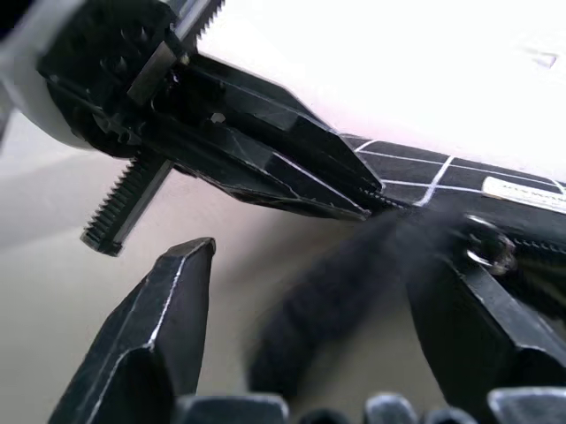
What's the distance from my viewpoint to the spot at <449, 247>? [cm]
8.0 cm.
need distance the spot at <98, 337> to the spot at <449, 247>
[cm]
7.6 cm.
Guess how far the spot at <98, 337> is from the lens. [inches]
2.4 in.
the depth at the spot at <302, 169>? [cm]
10.2 cm.
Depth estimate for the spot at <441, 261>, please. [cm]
7.8 cm.
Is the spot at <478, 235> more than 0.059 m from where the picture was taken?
Yes.
